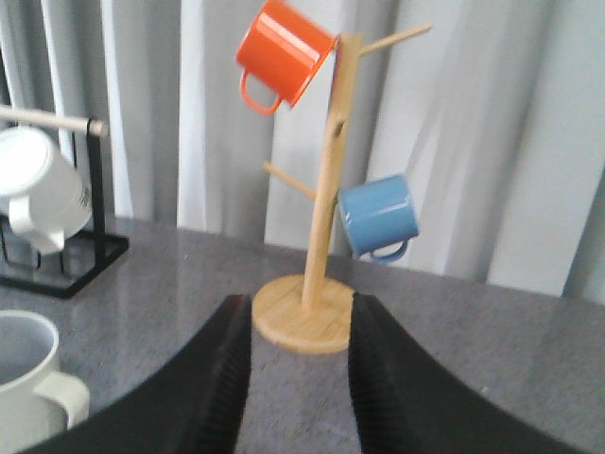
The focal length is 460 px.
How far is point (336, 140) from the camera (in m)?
0.448
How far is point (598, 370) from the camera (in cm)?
49.0
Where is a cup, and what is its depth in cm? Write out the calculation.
Location: (285, 47)
Endpoints: (244, 39), (309, 82)
Apparent size = sqrt((309 - 244)^2 + (82 - 39)^2) = 78 px
Real size ≈ 6.8 cm
Depth = focal length * real size / apparent size = 460 * 6.8 / 78 = 40.1 cm
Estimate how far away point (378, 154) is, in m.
0.605
